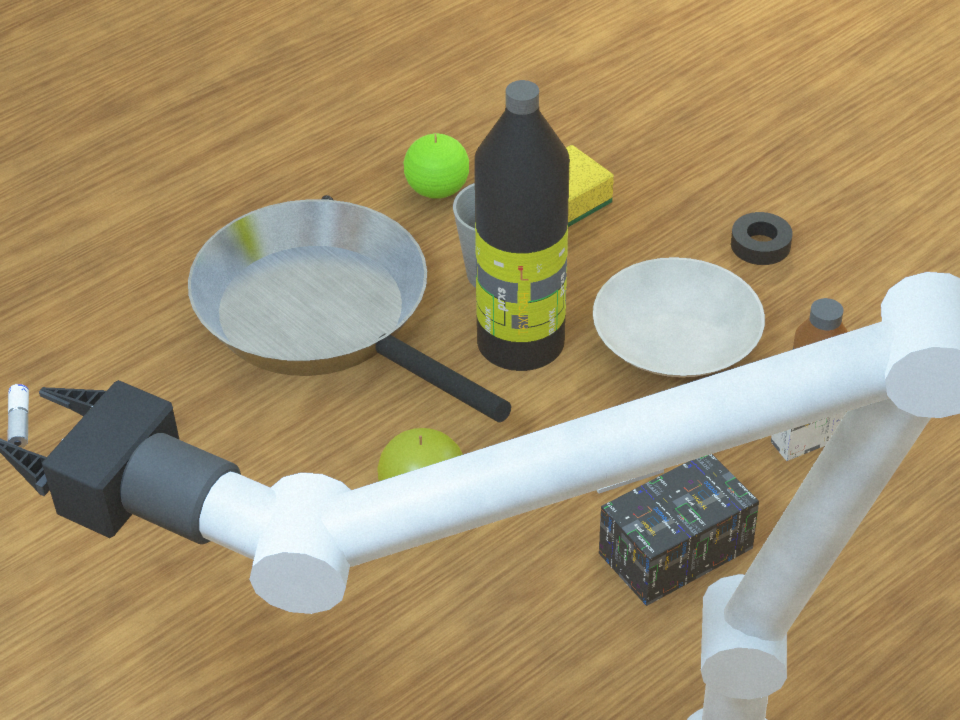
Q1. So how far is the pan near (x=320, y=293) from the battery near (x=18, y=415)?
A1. Roughly 0.66 metres.

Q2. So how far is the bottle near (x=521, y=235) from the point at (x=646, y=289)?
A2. Roughly 0.23 metres.

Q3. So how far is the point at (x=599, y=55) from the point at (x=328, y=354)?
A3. Roughly 0.58 metres.

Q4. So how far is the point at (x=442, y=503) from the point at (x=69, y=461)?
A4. Roughly 0.26 metres.

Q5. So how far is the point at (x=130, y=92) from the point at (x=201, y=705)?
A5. Roughly 0.87 metres.

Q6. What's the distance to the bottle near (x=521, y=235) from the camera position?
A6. Roughly 1.86 metres from the viewpoint.

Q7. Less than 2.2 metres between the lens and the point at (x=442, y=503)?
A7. yes

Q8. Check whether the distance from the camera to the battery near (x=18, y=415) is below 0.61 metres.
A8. no

